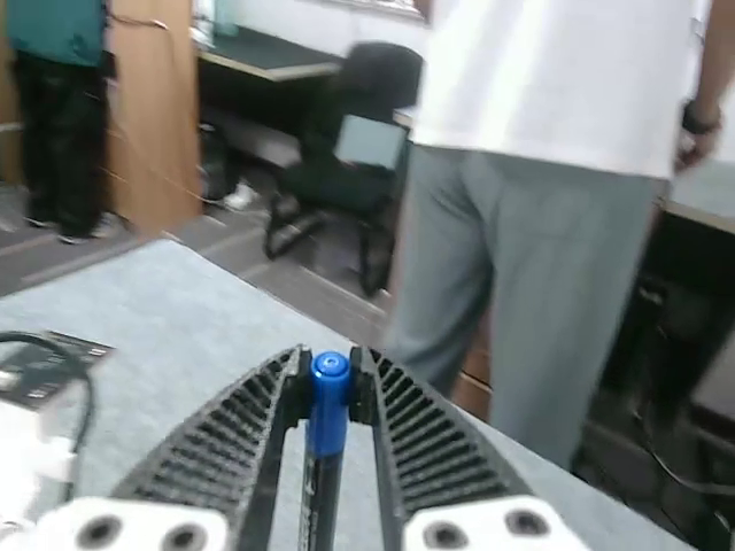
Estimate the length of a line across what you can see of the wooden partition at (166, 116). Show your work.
Physical span ≈ 27.0 cm
Opposite edges: (110, 118), (197, 115)
Apparent span = √((197 − 110)² + (118 − 115)²) = 87 px
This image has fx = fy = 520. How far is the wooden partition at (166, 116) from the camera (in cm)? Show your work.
Depth = focal length × physical span ÷ apparent span = 520 × 27.0 ÷ 87 = 161.4 cm
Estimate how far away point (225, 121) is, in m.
2.08
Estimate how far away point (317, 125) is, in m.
1.70
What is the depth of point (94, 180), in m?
1.77
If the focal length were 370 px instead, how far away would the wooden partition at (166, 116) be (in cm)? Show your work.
Depth = focal length × physical span ÷ apparent span = 370 × 27.0 ÷ 87 = 114.8 cm
